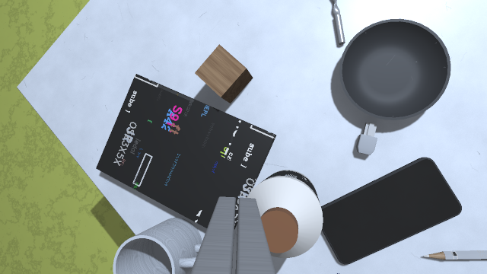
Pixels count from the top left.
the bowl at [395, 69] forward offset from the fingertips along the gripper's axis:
9.9 inches.
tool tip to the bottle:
4.5 inches.
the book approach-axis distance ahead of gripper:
8.6 inches.
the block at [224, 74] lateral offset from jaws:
Left: 1.0 inches.
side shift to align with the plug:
Right: 5.5 inches.
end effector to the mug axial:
6.0 inches.
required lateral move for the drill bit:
Right.
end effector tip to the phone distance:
11.1 inches.
